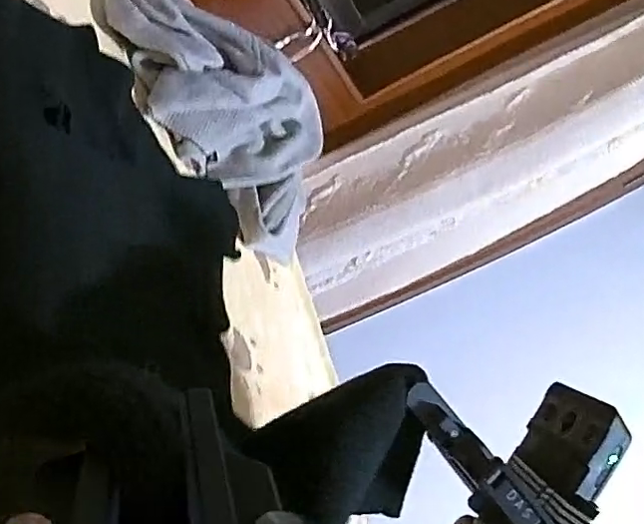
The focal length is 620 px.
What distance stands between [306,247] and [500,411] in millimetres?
1443

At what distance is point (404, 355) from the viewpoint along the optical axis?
2.35m

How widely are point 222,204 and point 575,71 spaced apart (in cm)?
76.6

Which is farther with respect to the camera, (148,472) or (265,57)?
(265,57)

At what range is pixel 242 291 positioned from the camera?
0.59 meters

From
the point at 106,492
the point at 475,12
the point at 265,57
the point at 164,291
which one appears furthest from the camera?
the point at 475,12

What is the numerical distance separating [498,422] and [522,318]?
0.39m

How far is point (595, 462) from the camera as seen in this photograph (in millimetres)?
354

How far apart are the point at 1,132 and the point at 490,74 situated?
89.1cm

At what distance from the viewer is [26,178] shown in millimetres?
287

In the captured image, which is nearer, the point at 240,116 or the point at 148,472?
the point at 148,472

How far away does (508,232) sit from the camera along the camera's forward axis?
1284 mm

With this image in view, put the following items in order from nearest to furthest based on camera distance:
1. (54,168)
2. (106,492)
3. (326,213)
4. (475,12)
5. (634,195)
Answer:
(106,492) < (54,168) < (475,12) < (326,213) < (634,195)

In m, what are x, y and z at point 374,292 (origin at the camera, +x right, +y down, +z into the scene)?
(0.115, 0.066, 1.327)

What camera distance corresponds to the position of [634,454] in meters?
2.05

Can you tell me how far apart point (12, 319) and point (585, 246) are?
231.0 centimetres

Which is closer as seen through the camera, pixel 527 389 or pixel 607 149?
pixel 607 149

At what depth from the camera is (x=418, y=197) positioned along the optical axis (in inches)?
42.25

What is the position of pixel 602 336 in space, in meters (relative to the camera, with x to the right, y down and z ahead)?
(1.097, 0.279, 2.172)

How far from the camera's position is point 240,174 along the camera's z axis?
620 mm

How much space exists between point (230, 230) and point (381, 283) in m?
0.81

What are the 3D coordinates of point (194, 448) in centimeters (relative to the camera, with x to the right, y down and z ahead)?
(-2.2, 3.4, 10.7)

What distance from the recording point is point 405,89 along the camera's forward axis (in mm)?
1007
